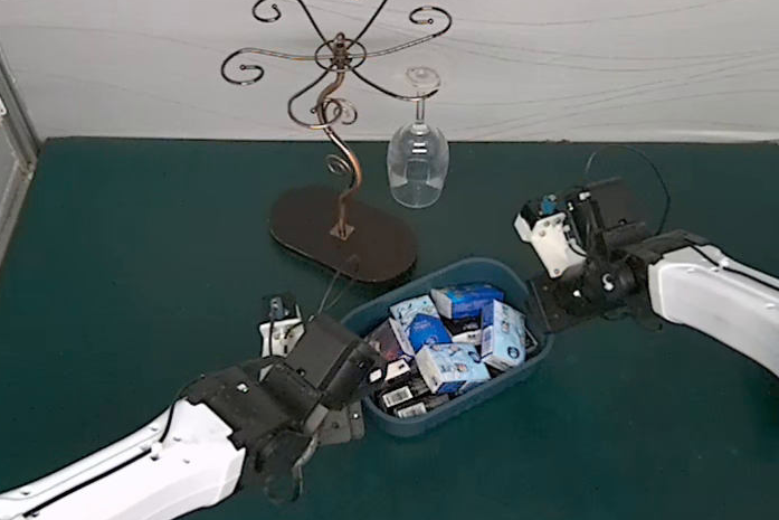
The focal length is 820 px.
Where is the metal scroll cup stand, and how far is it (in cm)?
(345, 229), 111.1 cm
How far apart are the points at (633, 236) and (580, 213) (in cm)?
5.6
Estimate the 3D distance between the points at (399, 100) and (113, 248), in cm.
55.3
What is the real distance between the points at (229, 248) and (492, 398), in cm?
43.8
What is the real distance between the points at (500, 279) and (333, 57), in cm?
34.6
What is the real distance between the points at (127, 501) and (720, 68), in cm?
100.3
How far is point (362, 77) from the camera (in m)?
0.864
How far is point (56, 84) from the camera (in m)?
1.171
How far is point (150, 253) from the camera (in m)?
1.151
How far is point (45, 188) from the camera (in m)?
1.209
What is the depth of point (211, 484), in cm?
56.3
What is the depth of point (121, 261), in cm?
111.8
